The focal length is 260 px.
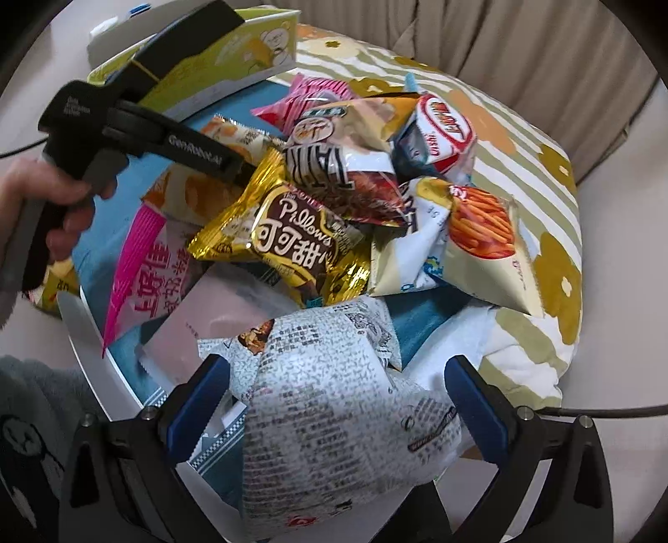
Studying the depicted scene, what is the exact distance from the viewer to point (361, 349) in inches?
3.21

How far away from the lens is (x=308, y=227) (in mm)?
136

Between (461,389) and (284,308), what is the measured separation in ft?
0.374

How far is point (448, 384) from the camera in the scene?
0.102 meters

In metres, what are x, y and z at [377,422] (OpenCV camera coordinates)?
(0.013, 0.041, 0.067)

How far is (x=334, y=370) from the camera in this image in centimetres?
7.6

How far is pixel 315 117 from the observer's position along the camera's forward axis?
140mm

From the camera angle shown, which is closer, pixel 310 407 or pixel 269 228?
pixel 310 407

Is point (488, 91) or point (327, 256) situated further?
point (488, 91)

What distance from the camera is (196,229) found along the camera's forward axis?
0.159 meters

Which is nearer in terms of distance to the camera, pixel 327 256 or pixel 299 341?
pixel 299 341

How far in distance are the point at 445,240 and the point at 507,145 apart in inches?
31.84

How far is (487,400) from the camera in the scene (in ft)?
0.232

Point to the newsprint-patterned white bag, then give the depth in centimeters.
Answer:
(334, 401), 7.0 centimeters

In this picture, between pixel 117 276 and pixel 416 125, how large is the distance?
21.4 centimetres

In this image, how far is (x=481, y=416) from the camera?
0.071 m

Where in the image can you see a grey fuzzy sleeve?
(29,401)

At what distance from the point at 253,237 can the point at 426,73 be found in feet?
3.555

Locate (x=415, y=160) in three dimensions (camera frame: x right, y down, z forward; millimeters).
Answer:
(55, -84, 153)
